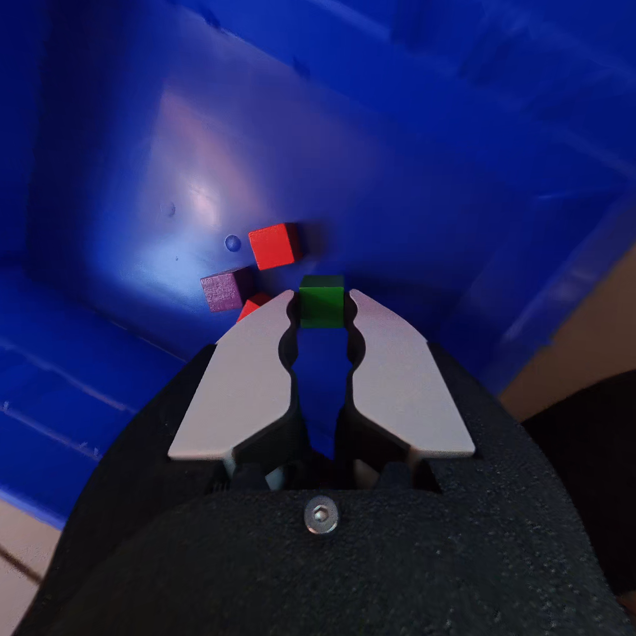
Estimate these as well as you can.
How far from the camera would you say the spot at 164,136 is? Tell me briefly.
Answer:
Its depth is about 15.8 centimeters.
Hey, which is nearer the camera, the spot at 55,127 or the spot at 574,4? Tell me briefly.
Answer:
The spot at 574,4, by the look of it.
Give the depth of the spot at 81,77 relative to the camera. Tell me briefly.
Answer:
Around 15.4 centimeters.
